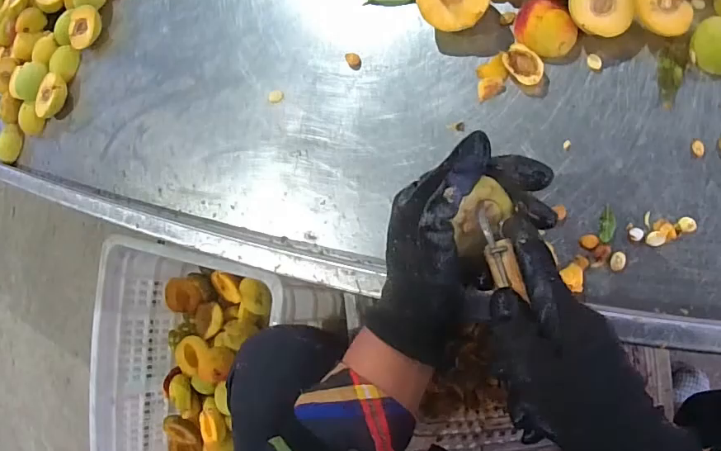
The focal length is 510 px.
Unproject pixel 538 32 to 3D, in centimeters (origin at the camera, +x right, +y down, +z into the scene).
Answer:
(15.6, -17.3, 41.1)

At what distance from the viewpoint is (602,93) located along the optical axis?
40.6 cm

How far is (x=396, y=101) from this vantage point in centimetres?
46.9

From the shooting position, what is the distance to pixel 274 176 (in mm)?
501

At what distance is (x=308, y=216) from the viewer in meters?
0.481

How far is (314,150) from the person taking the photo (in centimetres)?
49.0

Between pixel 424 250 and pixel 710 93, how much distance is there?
31.6 cm

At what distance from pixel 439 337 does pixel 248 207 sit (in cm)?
26.5

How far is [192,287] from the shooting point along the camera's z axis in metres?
0.883

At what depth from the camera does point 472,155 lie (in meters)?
0.292

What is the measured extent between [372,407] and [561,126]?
286 mm

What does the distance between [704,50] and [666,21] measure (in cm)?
4.5

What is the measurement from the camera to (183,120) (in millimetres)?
559

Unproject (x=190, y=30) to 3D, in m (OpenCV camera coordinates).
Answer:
(-0.224, -0.237, 0.582)

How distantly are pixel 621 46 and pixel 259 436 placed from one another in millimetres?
450

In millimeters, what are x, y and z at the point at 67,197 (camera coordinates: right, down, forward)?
(-360, -24, 543)

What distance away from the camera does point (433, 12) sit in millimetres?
437

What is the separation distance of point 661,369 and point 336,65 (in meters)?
0.476
